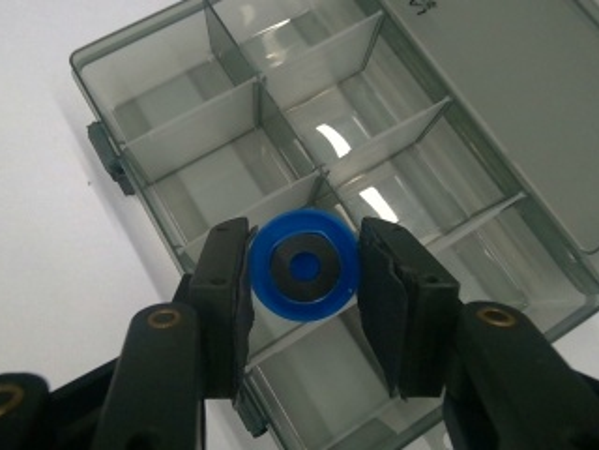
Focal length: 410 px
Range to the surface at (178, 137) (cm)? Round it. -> 17 centimetres
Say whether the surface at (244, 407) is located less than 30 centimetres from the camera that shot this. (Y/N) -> Y
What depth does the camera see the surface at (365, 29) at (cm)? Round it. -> 18 centimetres
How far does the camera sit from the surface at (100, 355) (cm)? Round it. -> 17 centimetres
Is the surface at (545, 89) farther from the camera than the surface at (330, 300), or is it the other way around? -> the surface at (545, 89)
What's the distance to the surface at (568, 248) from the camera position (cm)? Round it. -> 16 centimetres
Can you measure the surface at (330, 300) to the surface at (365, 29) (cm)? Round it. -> 14 centimetres
